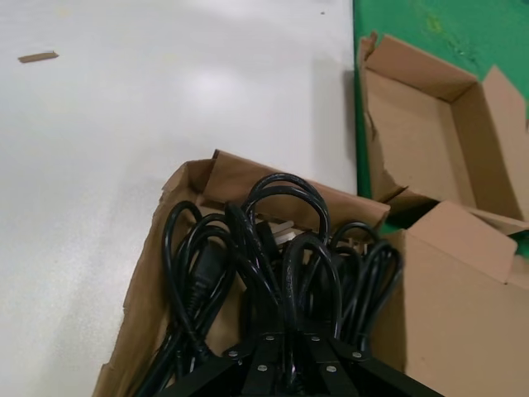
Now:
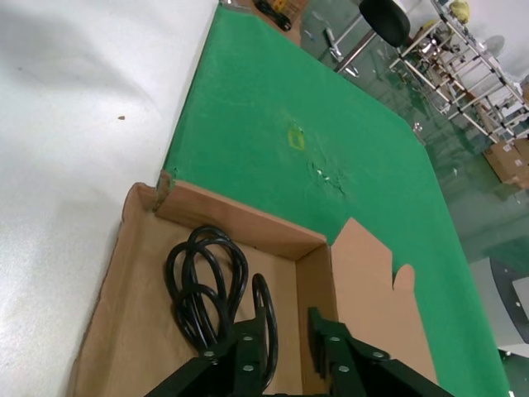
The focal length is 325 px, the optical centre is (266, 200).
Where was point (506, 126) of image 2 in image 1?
out of view
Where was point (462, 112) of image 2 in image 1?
out of view
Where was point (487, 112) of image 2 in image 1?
out of view
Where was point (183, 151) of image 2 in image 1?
[364, 31]
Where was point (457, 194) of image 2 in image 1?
out of view
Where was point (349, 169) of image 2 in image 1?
[479, 47]
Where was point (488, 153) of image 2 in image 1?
out of view
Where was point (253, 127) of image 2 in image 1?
[401, 16]
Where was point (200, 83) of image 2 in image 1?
out of view
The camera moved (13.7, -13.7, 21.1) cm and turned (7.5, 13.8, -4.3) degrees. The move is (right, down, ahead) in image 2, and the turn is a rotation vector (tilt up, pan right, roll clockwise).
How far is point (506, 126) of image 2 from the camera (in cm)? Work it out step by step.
In image 1: out of view, so can't triangulate
Depth ≈ 457.5 cm
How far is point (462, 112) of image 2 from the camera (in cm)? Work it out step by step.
In image 1: out of view, so can't triangulate
Depth ≈ 441.9 cm
